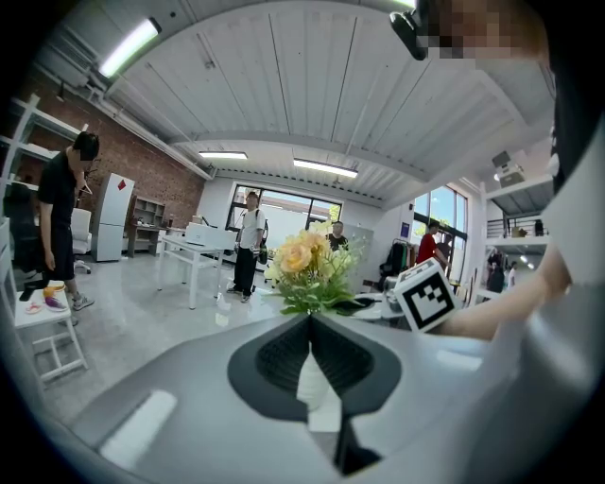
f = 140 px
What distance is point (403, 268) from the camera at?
3.446 metres

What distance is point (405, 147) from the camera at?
1.746 metres

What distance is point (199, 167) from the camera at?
3.531 metres

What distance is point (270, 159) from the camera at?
3.089 metres

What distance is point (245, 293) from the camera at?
2.227 metres

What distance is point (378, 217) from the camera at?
4.008 metres

